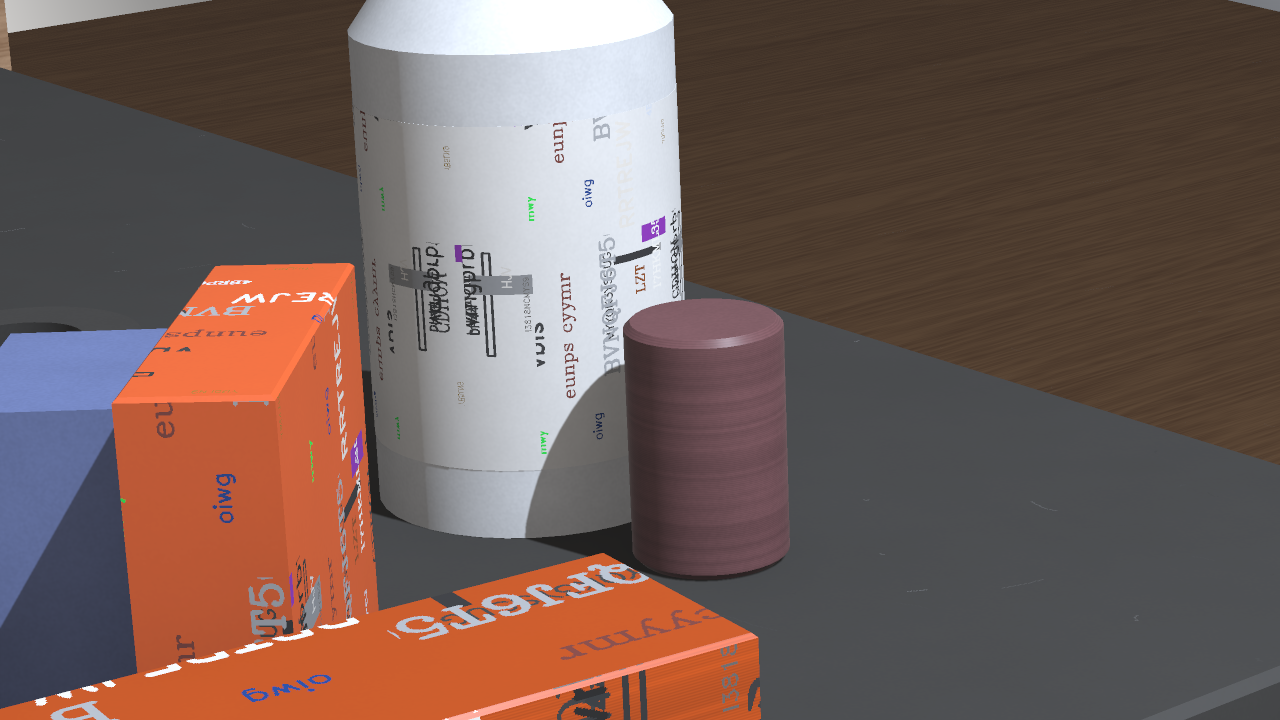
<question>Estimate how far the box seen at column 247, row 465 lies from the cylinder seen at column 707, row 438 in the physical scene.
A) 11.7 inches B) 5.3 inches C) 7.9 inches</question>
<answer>B) 5.3 inches</answer>
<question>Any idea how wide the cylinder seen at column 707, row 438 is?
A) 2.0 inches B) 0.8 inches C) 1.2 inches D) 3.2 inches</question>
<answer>C) 1.2 inches</answer>
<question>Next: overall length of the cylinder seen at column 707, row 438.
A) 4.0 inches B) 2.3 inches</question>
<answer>B) 2.3 inches</answer>
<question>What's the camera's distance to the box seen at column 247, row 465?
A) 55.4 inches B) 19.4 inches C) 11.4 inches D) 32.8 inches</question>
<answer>B) 19.4 inches</answer>
